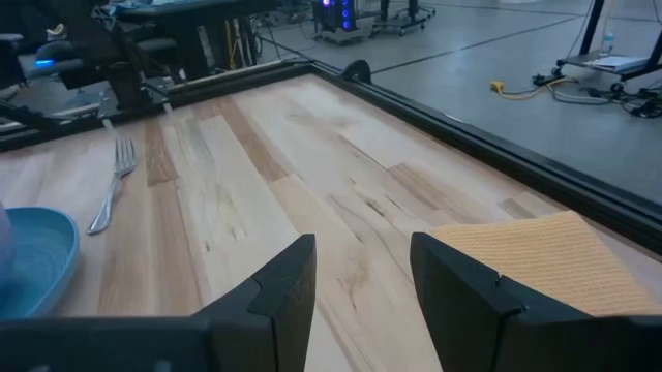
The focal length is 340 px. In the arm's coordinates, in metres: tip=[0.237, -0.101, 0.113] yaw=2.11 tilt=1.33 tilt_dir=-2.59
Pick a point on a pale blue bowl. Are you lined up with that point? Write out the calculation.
Pale blue bowl: at (44, 231)
Spot straight below the gripper: below the image
Gap right in the image ≈ -0.311 m
Gap up in the image ≈ 0.173 m
Image right, in the arm's axes = (cos(yaw), sin(yaw)) = (cos(2.11), sin(2.11)) = (-0.513, 0.858)
Image up, in the arm's axes = (-sin(yaw), cos(yaw)) = (-0.858, -0.513)
Move = gap right × image right + gap up × image up = -0.311 × (-0.513, 0.858) + 0.173 × (-0.858, -0.513) = (0.011, -0.356) m
New position = tip + move = (0.237, -0.101) + (0.011, -0.356) = (0.248, -0.457) m
Distance to move = √(0.011² + (-0.356)²) = 0.356 m
Lined up (within 0.02 m)? 0.356 ≥ 0.02, so no
